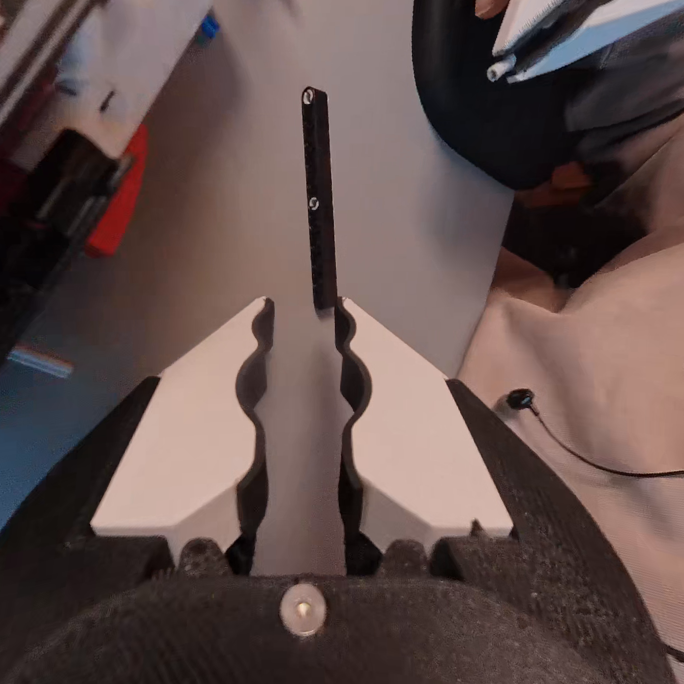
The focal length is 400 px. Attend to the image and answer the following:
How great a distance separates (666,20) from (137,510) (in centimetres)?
37.0

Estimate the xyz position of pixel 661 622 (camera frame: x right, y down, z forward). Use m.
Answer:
(0.137, 0.122, 0.189)

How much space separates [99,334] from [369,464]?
0.289 ft

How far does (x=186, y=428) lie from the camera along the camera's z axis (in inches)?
3.08

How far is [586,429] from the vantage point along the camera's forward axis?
228 millimetres

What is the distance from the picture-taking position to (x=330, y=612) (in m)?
0.051

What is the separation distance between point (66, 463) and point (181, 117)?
108 millimetres

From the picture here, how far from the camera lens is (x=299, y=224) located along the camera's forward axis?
0.532ft

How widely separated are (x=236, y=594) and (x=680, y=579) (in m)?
0.225

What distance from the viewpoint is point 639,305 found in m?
0.249

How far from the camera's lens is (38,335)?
3.90 inches

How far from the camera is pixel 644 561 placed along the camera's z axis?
0.653 feet

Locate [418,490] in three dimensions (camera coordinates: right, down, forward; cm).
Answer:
(1.3, 2.6, 7.1)

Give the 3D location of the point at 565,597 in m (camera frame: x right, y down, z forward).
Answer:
(0.030, 0.035, 0.059)

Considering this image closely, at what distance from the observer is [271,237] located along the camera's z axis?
5.99 inches

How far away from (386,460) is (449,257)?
201 millimetres

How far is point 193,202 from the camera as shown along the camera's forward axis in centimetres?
12.7
